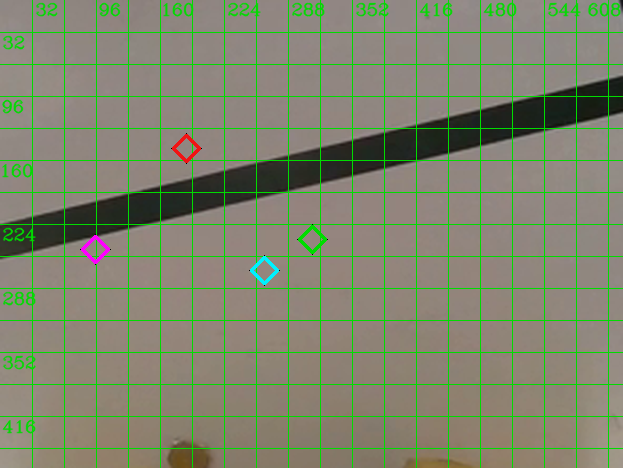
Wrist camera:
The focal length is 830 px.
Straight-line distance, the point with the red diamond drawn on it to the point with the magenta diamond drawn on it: 16 mm.
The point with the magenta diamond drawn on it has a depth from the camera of 95 mm.
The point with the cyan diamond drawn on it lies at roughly 95 mm from the camera.
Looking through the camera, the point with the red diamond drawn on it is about 95 mm away.
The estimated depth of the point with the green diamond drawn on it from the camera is 95 mm.
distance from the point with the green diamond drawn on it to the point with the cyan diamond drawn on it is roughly 7 mm
